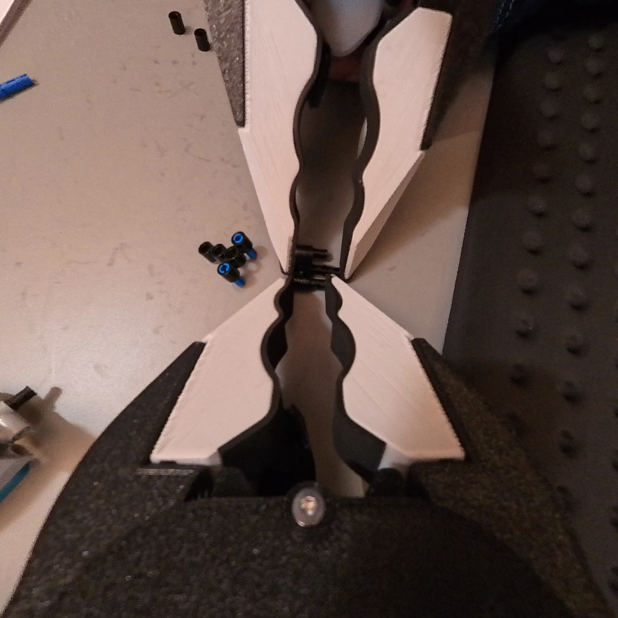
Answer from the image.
How far apart, point to point, are the surface at (273,312) and the beige tabletop located at (105,180)?
Answer: ~12.9 centimeters
Would you say the surface at (578,289) or the surface at (273,312) is farther from the camera?
Answer: the surface at (578,289)
Quick one: depth of the beige tabletop located at (105,180)?
Answer: ~16.2 centimeters
What's the camera's distance to the surface at (218,129)?
Answer: ~17.5 centimeters
